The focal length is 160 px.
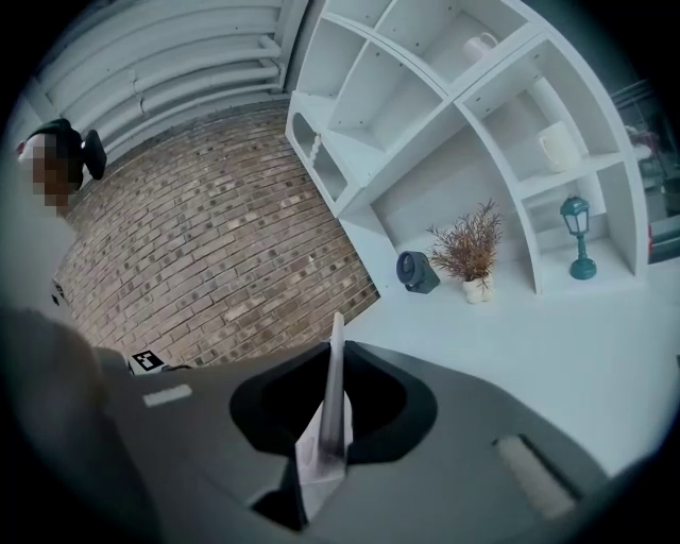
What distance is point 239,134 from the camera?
2.690ft

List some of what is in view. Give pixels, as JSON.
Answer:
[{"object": "calculator", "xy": [336, 393]}]

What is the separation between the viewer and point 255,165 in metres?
0.85

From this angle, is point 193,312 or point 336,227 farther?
point 336,227

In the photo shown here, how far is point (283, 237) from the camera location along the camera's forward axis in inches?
33.76

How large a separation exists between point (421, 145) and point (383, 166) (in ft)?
0.48

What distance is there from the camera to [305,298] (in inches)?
33.74

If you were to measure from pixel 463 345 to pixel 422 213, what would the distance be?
0.63 meters

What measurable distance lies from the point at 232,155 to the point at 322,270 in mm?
944

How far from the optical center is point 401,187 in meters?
0.74

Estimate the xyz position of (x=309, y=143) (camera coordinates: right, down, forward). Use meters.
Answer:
(-0.172, -0.694, 0.772)

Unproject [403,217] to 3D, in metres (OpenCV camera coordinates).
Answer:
(0.345, -0.273, 0.831)

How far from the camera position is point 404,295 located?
0.75 m

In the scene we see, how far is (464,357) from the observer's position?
268mm

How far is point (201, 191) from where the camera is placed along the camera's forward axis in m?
0.70

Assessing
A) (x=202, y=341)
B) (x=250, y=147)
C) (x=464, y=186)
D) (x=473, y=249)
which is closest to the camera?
(x=473, y=249)

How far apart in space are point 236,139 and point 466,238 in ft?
4.52

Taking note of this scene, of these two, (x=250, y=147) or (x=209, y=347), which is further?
(x=250, y=147)
